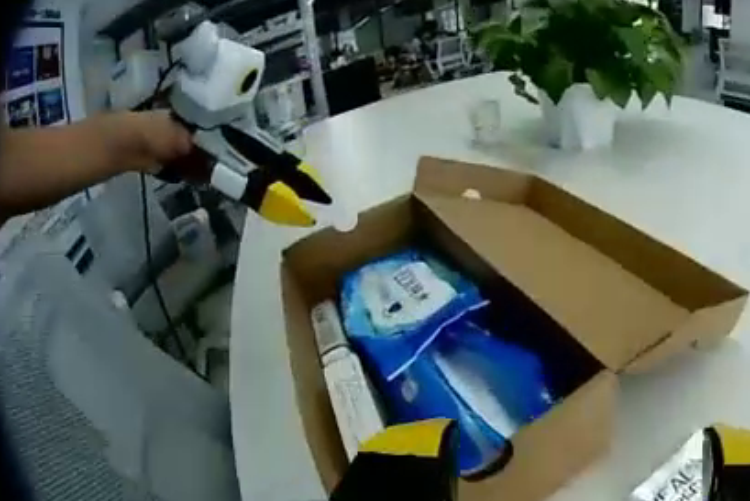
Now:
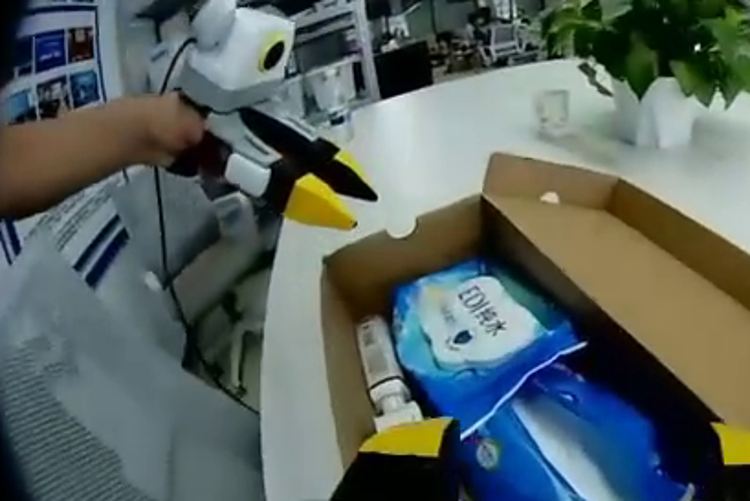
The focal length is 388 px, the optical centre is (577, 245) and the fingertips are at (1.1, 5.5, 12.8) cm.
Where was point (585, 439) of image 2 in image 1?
[485, 373]
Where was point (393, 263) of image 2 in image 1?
[339, 253]
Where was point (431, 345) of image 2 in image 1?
[371, 317]
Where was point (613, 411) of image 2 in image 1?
[511, 355]
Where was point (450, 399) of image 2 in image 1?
[385, 354]
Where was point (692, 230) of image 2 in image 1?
[593, 214]
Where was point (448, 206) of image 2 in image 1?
[384, 203]
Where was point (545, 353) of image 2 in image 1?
[456, 310]
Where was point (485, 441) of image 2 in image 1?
[407, 380]
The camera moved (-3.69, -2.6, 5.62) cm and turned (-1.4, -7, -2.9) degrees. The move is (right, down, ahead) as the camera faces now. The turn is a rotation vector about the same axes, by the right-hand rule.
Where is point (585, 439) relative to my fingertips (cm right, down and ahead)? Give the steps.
Match in image 1: (485, 373)
Lens distortion: too large to triangulate
Depth by eye ≈ 17.6 cm
Right of the camera ≈ 0.4 cm
Down from the camera ≈ 9.6 cm
Offset = (right, down, depth) − fingertips = (0.4, 9.6, 17.6) − (1.1, 5.5, 12.8) = (-0.7, 4.1, 4.8) cm
Between the fingers? no
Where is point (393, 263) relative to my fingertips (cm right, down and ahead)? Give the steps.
Match in image 1: (339, 253)
Lens distortion: noticeable, but triangulation still works here
Corrected for the turn = (339, 253) rotated by (1.4, 7, 2.9) degrees = (400, 233)
Disparity in y = 233 − 263 = -30 px
Pixels from centre = 233 − 245 = -12 px
Depth = (focal length × move down − pixels from centre × move ahead) ÷ disparity = (388 × (-2.6) − (-12) × 5.62) ÷ (-30) = (-1008.8 − (-67.44)) ÷ (-30) = -941.36 ÷ (-30) = 31.4 cm
Right of the camera ≈ -16.2 cm
Down from the camera ≈ 1.6 cm
Offset = (right, down, depth) − fingertips = (-16.2, 1.6, 31.4) − (1.1, 5.5, 12.8) = (-17.3, -3.9, 18.6) cm
Between the fingers? no
